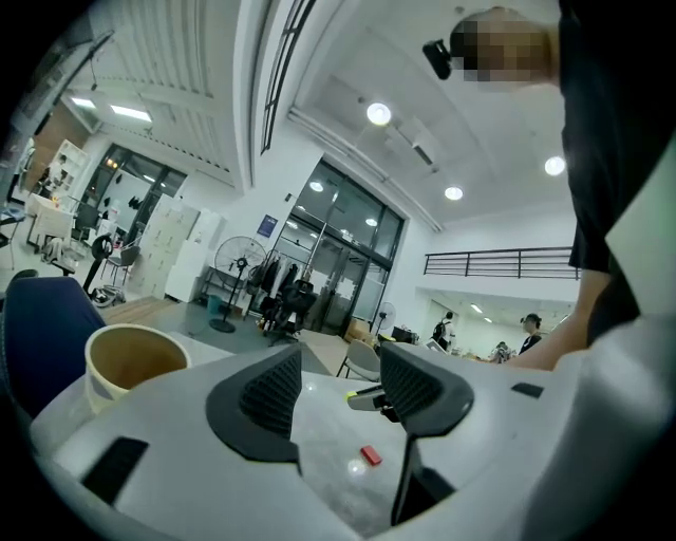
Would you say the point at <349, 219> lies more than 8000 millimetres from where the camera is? no
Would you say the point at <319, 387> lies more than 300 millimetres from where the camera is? yes
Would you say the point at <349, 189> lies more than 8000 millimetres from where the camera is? no
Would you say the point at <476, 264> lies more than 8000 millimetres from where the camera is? no
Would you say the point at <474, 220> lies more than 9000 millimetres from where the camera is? no
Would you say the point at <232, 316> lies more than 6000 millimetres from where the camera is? no
